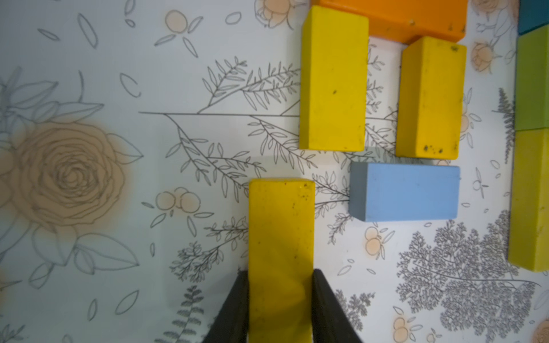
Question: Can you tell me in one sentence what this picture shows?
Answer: A dark gripper reaches in from the bottom around a yellow block, with more yellow, orange, blue and green blocks lying on a pale surface printed with flowers and leafy sprigs.

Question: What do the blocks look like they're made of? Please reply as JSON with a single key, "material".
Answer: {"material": "painted wood"}

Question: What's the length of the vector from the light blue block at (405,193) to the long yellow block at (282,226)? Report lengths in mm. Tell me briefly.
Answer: It comes to 68 mm.

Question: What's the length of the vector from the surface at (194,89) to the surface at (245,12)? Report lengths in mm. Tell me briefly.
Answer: Approximately 43 mm.

